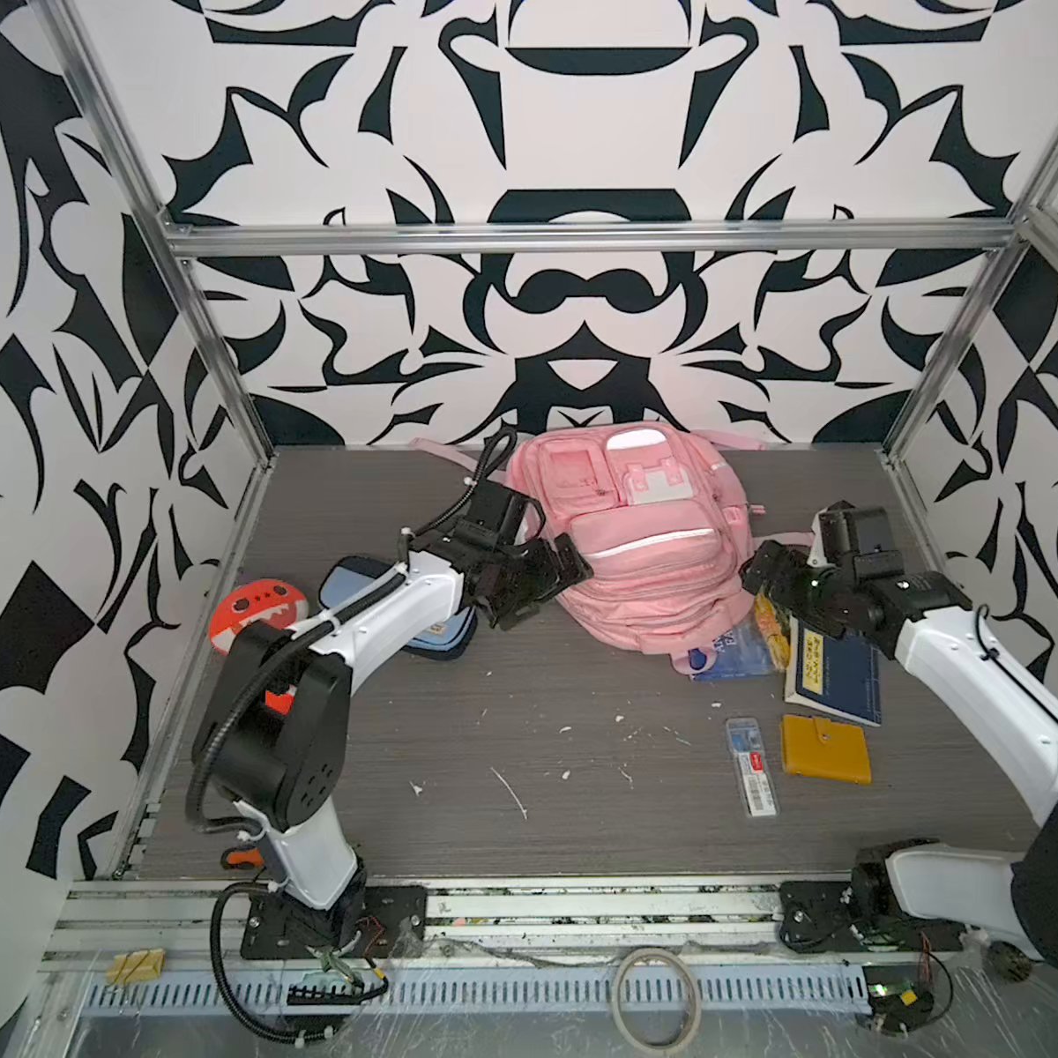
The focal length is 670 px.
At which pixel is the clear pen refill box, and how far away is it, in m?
(750, 763), 0.857 m
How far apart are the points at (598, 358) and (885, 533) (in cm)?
62.5
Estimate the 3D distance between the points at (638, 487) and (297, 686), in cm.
73.6
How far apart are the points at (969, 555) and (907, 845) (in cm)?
58.6
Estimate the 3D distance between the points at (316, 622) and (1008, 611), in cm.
96.7
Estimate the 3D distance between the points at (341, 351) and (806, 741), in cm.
93.1
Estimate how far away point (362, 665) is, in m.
0.539
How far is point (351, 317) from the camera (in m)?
1.076
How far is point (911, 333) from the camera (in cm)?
111.2
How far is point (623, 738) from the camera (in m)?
0.899
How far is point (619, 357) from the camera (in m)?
1.148
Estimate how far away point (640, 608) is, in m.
0.950
